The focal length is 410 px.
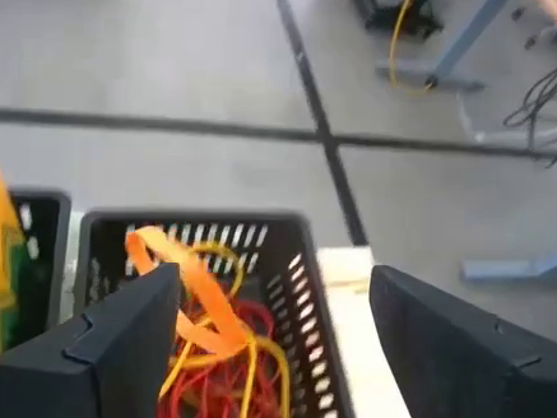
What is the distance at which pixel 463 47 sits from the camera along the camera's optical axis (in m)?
2.147

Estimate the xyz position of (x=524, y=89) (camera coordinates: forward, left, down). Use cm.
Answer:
(257.0, -146.4, -71.3)

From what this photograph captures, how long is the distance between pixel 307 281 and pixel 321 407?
0.059 meters

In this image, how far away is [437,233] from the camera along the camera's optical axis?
1700 mm

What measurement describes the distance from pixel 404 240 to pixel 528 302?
1.682ft

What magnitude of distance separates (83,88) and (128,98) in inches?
6.94

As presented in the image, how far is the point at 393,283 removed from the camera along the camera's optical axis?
9.8cm

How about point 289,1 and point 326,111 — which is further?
point 289,1

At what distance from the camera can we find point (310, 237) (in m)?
0.216

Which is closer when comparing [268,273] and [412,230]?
[268,273]

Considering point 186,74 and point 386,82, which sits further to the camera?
point 386,82

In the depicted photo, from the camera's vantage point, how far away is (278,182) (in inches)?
63.04

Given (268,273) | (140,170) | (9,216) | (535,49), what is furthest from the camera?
(535,49)

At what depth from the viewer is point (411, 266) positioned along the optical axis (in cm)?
156.6

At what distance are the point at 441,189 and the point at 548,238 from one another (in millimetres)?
511

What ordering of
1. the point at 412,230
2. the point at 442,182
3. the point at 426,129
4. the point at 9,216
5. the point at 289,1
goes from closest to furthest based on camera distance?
1. the point at 9,216
2. the point at 412,230
3. the point at 442,182
4. the point at 426,129
5. the point at 289,1

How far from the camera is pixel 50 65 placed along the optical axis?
158.0 centimetres

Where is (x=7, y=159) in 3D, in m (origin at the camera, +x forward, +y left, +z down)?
(1.303, 0.910, -0.165)

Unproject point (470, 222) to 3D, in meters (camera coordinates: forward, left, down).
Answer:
(1.794, -0.803, 0.056)

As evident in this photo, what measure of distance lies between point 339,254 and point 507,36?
3.145 m

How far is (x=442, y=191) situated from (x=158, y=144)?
1.219 m

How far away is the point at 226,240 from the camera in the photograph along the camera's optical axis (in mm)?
224

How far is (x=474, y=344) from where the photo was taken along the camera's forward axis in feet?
0.230
